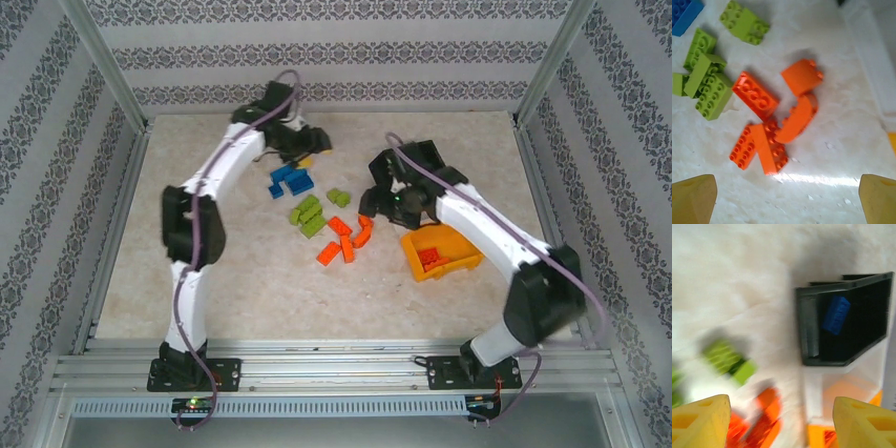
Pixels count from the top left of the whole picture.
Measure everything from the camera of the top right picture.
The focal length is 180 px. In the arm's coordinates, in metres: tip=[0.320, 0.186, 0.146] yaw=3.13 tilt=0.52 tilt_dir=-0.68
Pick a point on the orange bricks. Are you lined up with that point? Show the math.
Orange bricks: at (773, 126)
Going straight down, the gripper lands at: (834, 129)
Offset right in the picture ≈ -0.075 m
Offset up in the picture ≈ 0.001 m
Picture right, in the arm's axes = (cos(yaw), sin(yaw)) = (cos(3.13), sin(3.13)) = (-1.000, 0.012)
Picture up, in the arm's axes = (-sin(yaw), cos(yaw)) = (-0.012, -1.000)
Move = offset right × picture right + offset up × picture up = -0.075 × (-1.000, 0.012) + 0.001 × (-0.012, -1.000) = (0.075, -0.002) m
Target = tip + move = (0.320, 0.186) + (0.075, -0.002) = (0.395, 0.184) m
Length of the move = √(0.075² + (-0.002)²) = 0.075 m
Lined up (within 0.02 m)? 0.075 ≥ 0.02, so no
